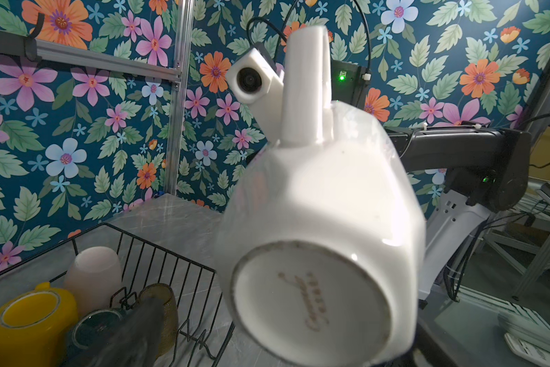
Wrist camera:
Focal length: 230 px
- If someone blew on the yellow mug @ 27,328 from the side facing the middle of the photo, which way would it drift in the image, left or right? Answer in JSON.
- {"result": "left"}
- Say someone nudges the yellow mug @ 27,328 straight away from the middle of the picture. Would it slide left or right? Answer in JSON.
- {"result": "left"}
